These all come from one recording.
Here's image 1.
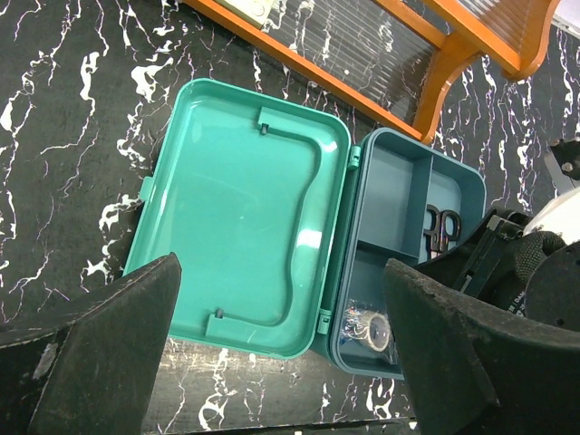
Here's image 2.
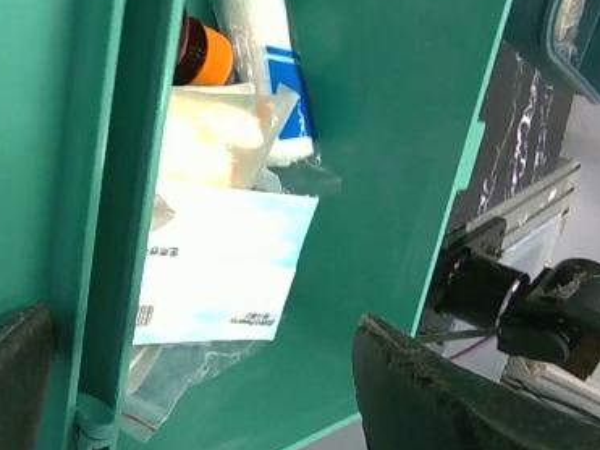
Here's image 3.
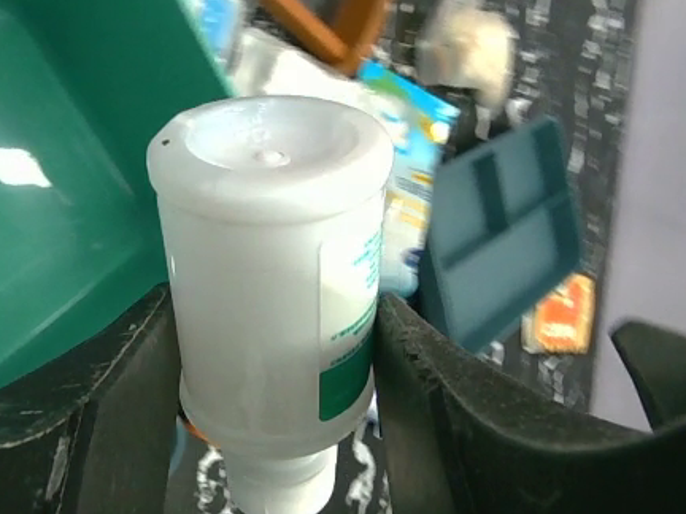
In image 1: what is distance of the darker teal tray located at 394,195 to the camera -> The camera is 0.352 meters from the darker teal tray located at 394,195.
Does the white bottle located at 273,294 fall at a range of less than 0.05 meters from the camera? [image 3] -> no
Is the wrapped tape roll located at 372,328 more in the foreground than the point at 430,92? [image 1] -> yes
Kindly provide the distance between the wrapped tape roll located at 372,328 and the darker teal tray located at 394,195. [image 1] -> Around 0.131 meters, point to point.
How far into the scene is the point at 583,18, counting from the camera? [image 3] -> About 0.674 meters.
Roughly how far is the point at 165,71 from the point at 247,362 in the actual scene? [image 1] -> That's roughly 0.329 meters.
